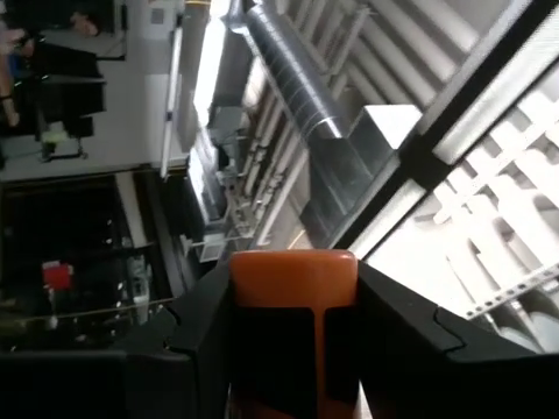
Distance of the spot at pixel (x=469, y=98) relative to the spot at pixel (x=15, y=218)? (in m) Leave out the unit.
5.53
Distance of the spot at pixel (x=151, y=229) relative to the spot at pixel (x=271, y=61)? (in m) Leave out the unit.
3.24
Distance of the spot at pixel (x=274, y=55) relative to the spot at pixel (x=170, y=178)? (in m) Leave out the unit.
3.19
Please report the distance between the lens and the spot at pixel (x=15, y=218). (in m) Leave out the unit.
4.82
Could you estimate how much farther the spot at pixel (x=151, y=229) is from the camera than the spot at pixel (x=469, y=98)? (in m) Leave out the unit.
4.08
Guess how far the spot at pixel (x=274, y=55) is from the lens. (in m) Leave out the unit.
2.78
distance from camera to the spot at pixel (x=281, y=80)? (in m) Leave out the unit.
2.68
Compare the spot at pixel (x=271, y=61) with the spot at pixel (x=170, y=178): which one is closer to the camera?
spot at pixel (x=271, y=61)
